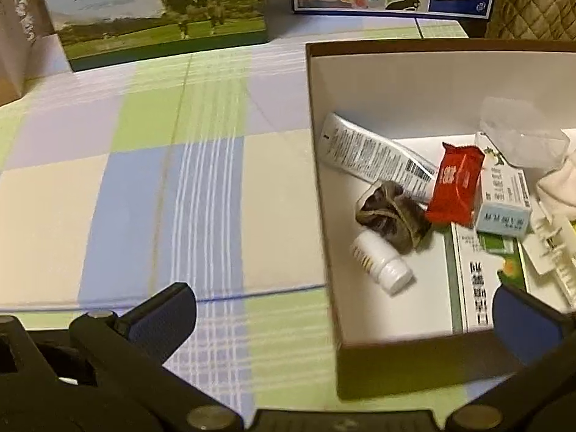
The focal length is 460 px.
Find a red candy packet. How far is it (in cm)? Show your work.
Location: (453, 199)
Opposite edges: (447, 223), (462, 146)
Size in the image = √((462 − 447)² + (223 − 146)²) = 78 px
Real size ≈ 6.2 cm
Distance from the camera = focal length × real size ÷ size in the image = 460 × 6.2 ÷ 78 = 36.6 cm
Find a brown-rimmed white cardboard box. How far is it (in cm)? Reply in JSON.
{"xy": [419, 94], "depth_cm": 39.9}
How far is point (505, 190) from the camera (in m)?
0.33
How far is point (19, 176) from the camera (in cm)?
40.2
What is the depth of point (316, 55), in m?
0.36
